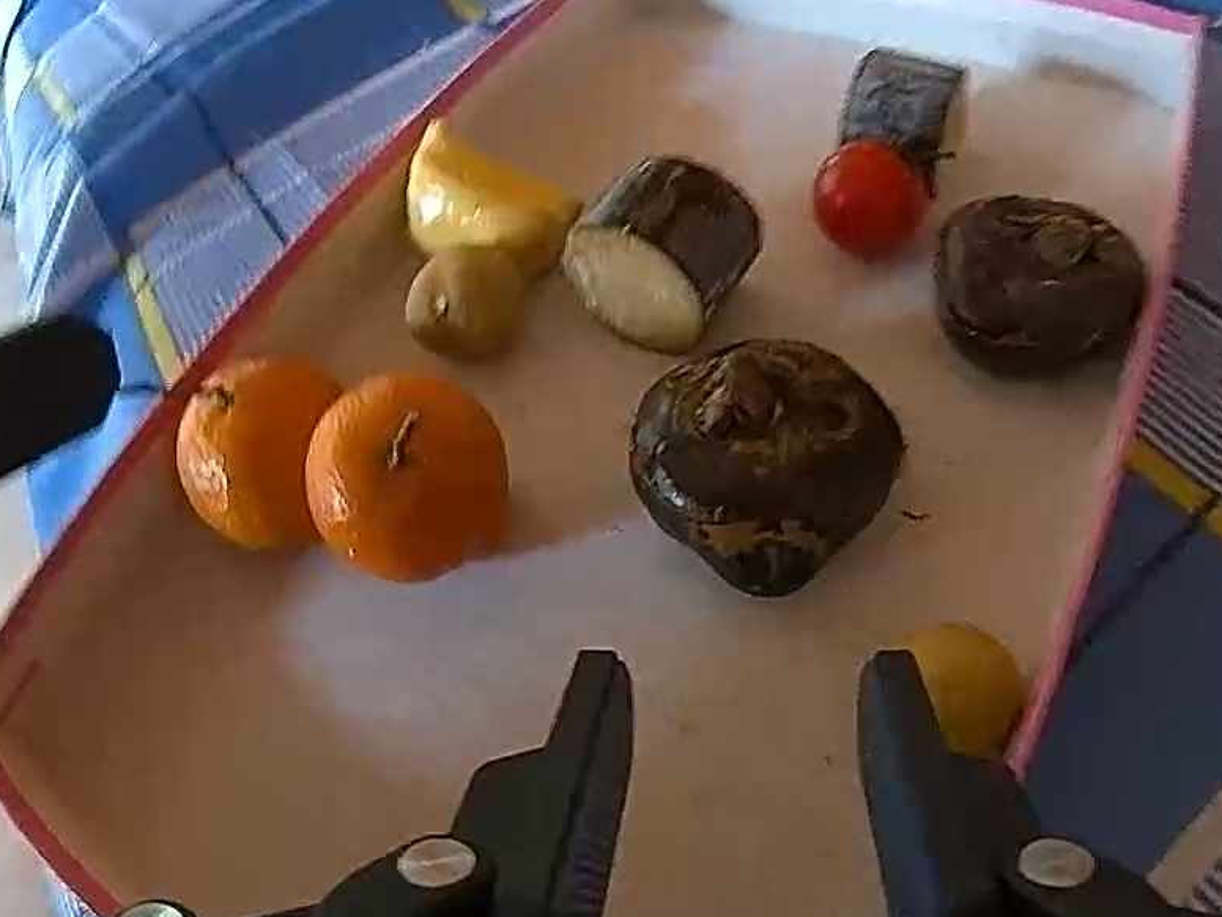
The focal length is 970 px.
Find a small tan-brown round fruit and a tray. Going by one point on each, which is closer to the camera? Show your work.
Small tan-brown round fruit: at (462, 304), depth ~ 20.6 cm
Tray: at (199, 723), depth ~ 17.2 cm
Compare the depths: 17.2 < 20.6
Closer: tray
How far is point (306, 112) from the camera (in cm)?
31.5
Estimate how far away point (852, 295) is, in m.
0.220
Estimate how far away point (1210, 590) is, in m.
0.169
